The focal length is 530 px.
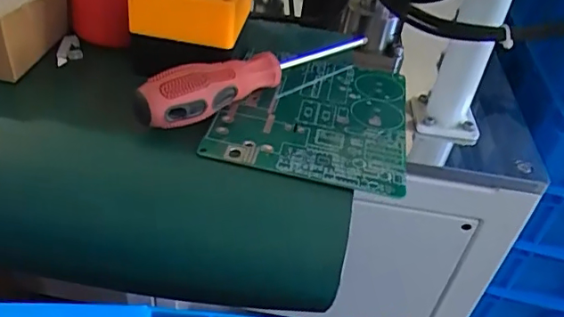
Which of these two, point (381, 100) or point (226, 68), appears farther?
point (381, 100)

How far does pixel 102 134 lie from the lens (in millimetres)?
320

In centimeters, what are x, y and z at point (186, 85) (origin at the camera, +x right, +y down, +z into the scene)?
(-5.7, -4.4, 31.0)

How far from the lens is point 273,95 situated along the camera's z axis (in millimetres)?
375

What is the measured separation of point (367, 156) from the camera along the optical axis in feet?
1.076

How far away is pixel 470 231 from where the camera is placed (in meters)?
0.549

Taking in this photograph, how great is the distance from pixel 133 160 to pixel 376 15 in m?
0.410

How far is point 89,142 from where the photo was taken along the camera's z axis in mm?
319

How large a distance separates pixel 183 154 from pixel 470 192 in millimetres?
314

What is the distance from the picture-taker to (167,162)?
0.312 metres

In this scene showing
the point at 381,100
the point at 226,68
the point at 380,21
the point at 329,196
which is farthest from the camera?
the point at 380,21

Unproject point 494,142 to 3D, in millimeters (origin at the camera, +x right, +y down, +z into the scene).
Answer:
(213, -16, 543)

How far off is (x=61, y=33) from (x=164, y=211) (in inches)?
7.27

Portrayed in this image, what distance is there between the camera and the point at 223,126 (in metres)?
0.332

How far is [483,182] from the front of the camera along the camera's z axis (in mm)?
505

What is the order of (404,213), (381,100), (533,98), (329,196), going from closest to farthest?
(329,196) < (381,100) < (404,213) < (533,98)

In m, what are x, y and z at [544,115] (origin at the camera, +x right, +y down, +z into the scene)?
(0.341, -0.056, 0.709)

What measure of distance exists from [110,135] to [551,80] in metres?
0.596

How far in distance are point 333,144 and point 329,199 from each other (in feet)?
0.133

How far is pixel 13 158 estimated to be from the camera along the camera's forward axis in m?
0.322

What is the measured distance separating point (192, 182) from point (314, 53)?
144 millimetres

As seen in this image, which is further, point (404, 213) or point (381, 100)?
point (404, 213)

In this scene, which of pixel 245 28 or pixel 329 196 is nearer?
pixel 329 196
